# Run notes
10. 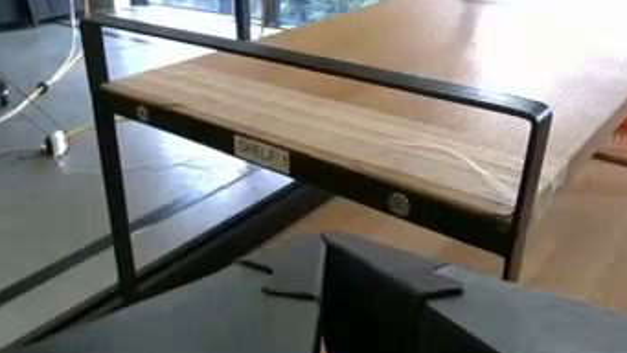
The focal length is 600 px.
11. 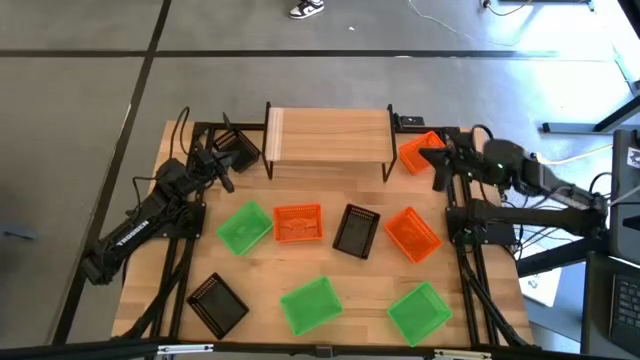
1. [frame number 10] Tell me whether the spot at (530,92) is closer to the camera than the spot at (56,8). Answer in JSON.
{"value": true}
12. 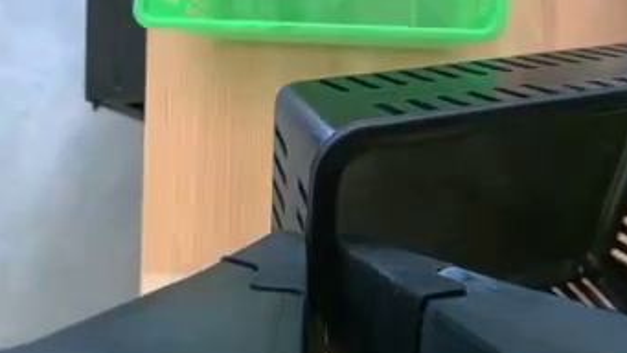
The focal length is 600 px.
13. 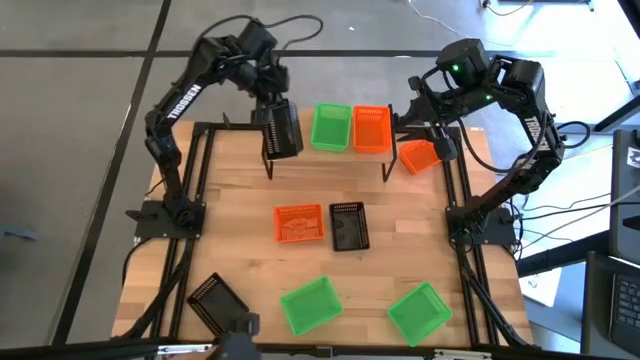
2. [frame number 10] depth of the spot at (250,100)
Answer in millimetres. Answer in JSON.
{"value_mm": 263}
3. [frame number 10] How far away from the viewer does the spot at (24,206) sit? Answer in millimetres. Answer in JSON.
{"value_mm": 2257}
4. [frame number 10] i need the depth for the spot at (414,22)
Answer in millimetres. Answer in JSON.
{"value_mm": 407}
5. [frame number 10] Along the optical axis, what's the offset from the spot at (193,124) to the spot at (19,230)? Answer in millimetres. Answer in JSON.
{"value_mm": 1856}
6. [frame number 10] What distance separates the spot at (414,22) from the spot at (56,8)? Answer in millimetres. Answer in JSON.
{"value_mm": 5208}
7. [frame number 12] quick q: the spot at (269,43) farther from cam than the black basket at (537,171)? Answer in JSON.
{"value": true}
